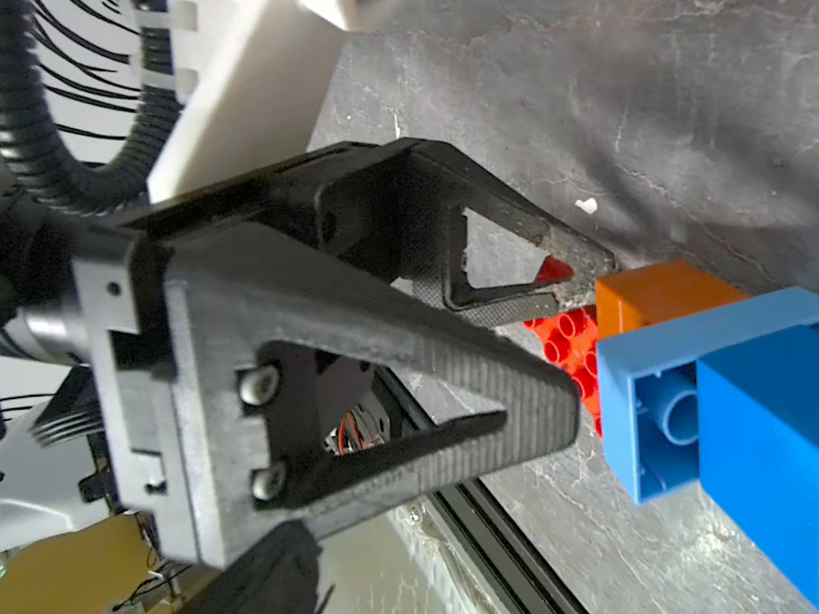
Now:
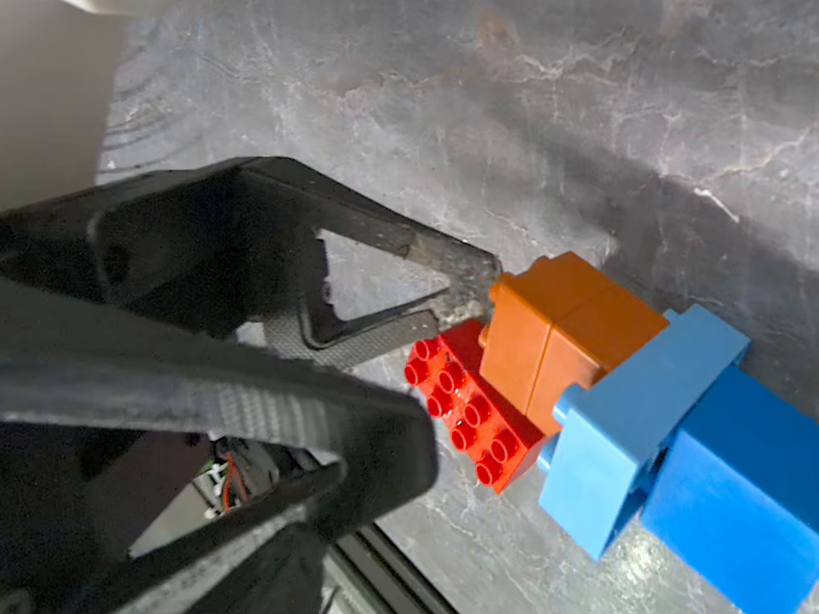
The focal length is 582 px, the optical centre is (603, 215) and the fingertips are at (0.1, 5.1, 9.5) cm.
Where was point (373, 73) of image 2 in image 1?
[501, 17]
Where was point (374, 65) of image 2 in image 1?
[502, 8]
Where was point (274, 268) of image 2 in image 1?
[428, 238]
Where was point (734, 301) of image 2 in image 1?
out of view
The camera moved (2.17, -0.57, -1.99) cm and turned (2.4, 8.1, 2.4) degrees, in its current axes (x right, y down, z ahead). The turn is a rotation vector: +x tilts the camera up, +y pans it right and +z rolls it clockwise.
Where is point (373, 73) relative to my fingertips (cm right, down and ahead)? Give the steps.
Same point in image 1: (501, 17)
Lens distortion: small
Without the rotation = (501, 17) rotated by (-2.4, -8.1, -2.4) degrees = (407, 43)
Parallax in x = 407 - 373 = 34 px
Pixels from centre = 407 - 603 = -196 px
Depth = (focal length * move right - pixels from centre * move ahead) / parallax = (582 * 2.17 - (-196) * (-1.99)) / 34 = (1262.94 - 390.04) / 34 = 872.9 / 34 = 25.7 cm
Right of the camera ~ -10.1 cm
Down from the camera ~ -5.8 cm
From the fingertips = (right, down, depth) - fingertips = (-10.1, -5.8, 25.7) - (0.1, 5.1, 9.5) = (-10.2, -10.9, 16.2) cm
Between the fingers? no
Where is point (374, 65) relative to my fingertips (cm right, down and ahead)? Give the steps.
Same point in image 1: (502, 8)
Lens distortion: small
Without the rotation = (502, 8) rotated by (-2.4, -8.1, -2.4) degrees = (408, 34)
Parallax in x = 408 - 374 = 34 px
Pixels from centre = 408 - 603 = -195 px
Depth = (focal length * move right - pixels from centre * move ahead) / parallax = (582 * 2.17 - (-195) * (-1.99)) / 34 = (1262.94 - 388.05) / 34 = 874.89 / 34 = 25.7 cm
Right of the camera ~ -10.1 cm
Down from the camera ~ -6.1 cm
From the fingertips = (right, down, depth) - fingertips = (-10.1, -6.1, 25.7) - (0.1, 5.1, 9.5) = (-10.2, -11.2, 16.2) cm
Between the fingers? no
